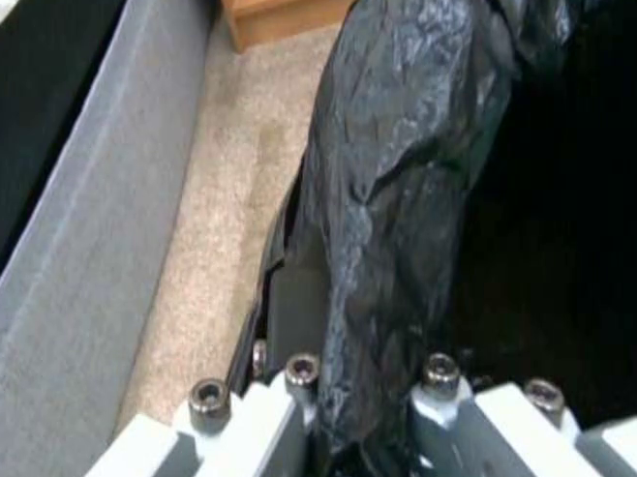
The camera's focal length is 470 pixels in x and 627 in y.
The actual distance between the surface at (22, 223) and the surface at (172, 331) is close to 20.9 cm.
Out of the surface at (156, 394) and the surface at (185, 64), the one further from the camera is the surface at (185, 64).
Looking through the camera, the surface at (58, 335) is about 49.2 cm away.
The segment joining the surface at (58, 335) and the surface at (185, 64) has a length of 46.6 cm.
